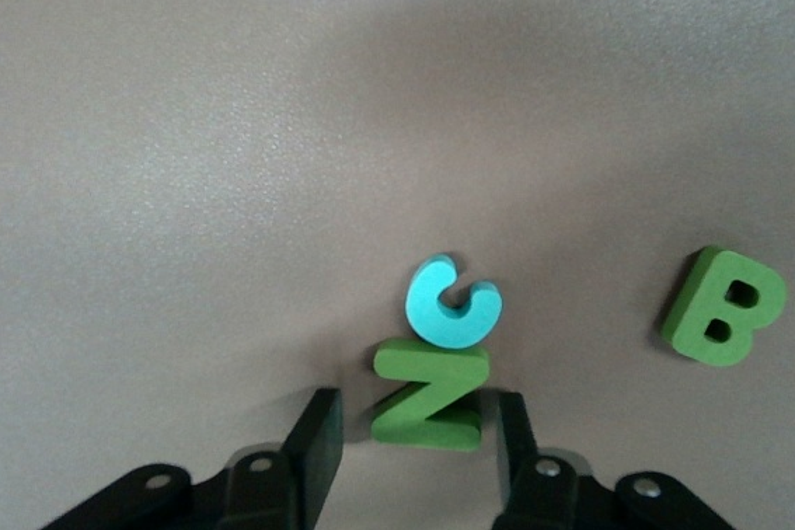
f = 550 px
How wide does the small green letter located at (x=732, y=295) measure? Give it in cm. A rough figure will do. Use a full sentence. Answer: The small green letter located at (x=732, y=295) has a width of 2 cm.
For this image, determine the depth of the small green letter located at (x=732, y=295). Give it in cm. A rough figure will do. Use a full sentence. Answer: Relative to the camera, the small green letter located at (x=732, y=295) sits at a depth of 15 cm.
